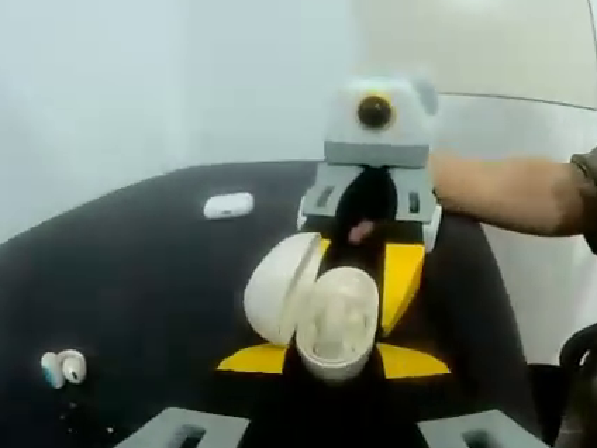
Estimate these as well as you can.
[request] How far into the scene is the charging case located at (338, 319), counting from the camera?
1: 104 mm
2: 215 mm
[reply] 1: 104 mm
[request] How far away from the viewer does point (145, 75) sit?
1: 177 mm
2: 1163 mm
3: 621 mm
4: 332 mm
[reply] 3: 621 mm
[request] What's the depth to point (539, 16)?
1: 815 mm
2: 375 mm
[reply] 2: 375 mm
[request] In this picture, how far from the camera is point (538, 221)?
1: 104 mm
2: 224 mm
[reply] 2: 224 mm
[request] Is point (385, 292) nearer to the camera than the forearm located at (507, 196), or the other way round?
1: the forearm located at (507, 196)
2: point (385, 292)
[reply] 2: point (385, 292)
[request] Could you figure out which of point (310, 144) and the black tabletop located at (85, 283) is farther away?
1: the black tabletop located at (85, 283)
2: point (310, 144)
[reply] 2: point (310, 144)
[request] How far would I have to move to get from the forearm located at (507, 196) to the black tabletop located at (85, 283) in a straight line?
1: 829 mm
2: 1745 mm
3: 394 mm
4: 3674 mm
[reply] 3: 394 mm
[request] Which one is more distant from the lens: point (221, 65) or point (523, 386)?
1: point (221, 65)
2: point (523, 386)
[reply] 1: point (221, 65)
